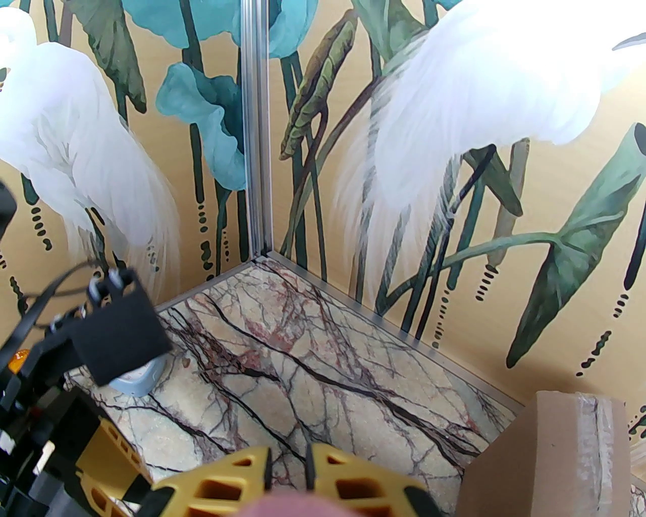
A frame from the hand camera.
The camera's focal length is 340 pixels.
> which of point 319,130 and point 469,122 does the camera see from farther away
Point 319,130.
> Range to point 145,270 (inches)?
22.2 inches.
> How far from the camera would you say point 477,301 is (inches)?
15.4 inches.
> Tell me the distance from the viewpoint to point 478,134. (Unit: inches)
12.3 inches.
